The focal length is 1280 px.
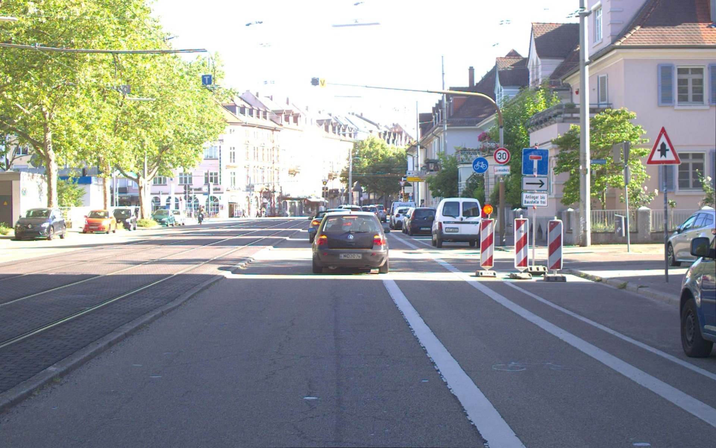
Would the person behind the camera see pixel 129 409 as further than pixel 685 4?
No

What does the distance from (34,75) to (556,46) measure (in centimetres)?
2975

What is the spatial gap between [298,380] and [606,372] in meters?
2.95

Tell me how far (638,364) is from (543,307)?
7061 mm

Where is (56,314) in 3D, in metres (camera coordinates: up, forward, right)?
(-1.24, 16.71, -3.92)

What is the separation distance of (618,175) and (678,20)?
19.7ft

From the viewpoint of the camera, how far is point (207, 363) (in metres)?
12.4

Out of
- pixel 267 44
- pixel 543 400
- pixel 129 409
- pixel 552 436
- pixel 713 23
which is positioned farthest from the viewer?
pixel 713 23

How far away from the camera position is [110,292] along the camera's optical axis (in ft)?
67.7

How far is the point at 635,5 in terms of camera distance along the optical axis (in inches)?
1922

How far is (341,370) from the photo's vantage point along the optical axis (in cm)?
1184

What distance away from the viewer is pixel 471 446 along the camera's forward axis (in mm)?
8146

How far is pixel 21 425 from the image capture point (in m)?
8.88

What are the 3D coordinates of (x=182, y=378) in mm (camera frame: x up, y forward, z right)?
(-1399, 11361, -1540)

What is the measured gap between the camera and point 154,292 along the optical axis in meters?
20.7

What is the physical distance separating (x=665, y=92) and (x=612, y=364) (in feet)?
115

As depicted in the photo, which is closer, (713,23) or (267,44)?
(267,44)

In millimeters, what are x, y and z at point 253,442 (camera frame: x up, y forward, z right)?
(-1425, 8211, -657)

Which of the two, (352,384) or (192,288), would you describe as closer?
(352,384)

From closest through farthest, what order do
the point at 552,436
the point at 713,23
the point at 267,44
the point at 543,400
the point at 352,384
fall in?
1. the point at 552,436
2. the point at 543,400
3. the point at 352,384
4. the point at 267,44
5. the point at 713,23

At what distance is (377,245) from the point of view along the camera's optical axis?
2767 cm

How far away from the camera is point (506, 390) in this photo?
10.6 metres

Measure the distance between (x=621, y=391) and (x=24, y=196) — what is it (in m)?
72.0
